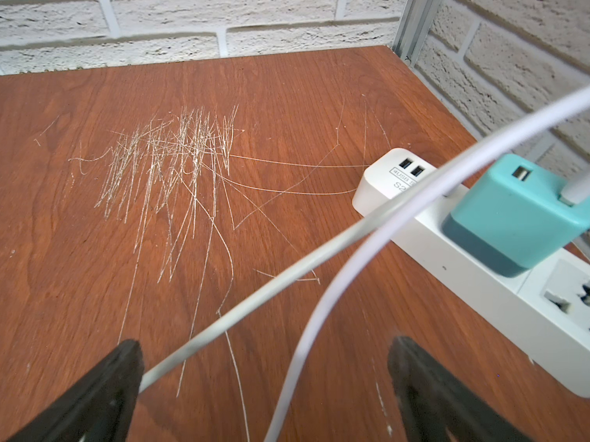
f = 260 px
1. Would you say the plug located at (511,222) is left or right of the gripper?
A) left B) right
B
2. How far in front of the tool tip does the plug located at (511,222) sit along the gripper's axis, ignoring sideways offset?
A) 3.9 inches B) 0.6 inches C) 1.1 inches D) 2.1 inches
D
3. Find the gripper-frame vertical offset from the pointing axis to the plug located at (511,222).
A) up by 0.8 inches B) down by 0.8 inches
A
